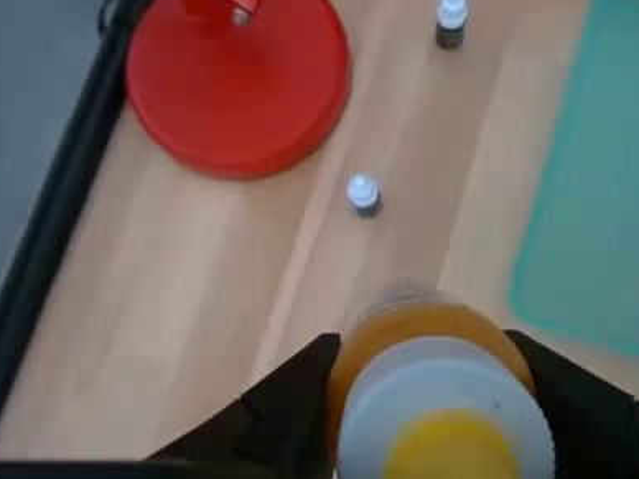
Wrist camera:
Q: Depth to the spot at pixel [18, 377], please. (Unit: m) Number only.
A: 0.356
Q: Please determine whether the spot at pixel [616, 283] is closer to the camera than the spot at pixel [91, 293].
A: Yes
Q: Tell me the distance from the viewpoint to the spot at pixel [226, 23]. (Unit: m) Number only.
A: 0.347
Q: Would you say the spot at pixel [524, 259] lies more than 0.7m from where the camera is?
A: No
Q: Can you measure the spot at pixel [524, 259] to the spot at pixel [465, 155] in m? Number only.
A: 0.078
